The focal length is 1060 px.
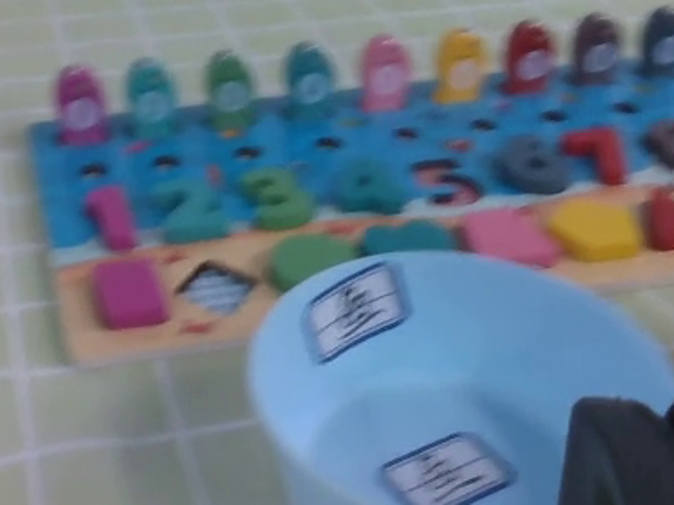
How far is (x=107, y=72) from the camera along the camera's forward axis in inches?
21.81

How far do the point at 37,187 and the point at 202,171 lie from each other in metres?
0.072

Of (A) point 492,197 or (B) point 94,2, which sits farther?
(B) point 94,2

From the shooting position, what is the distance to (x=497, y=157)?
1.577 feet

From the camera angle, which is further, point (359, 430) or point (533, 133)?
point (533, 133)

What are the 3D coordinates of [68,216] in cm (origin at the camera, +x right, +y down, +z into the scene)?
(-11.0, -1.5, 42.8)

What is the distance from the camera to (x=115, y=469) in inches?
12.67

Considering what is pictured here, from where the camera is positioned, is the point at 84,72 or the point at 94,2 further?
the point at 94,2

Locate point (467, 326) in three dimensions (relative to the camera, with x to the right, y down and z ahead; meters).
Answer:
(0.043, 0.025, 0.357)

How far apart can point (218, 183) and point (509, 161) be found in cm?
12.8

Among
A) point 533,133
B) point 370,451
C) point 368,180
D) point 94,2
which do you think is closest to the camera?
point 370,451

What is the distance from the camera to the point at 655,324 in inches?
15.72

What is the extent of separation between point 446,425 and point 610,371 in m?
0.054

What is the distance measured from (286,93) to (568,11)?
0.208m

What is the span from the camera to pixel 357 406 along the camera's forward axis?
0.351 metres

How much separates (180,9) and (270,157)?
0.639 ft

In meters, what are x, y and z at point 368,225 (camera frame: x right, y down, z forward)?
(0.013, -0.011, 0.435)

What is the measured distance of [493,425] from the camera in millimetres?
349

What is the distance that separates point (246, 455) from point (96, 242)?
0.126 meters

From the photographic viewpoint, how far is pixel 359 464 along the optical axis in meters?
0.332

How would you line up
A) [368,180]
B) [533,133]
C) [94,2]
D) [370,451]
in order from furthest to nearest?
1. [94,2]
2. [533,133]
3. [368,180]
4. [370,451]

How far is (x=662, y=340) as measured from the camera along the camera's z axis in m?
0.393

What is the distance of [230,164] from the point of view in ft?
1.539
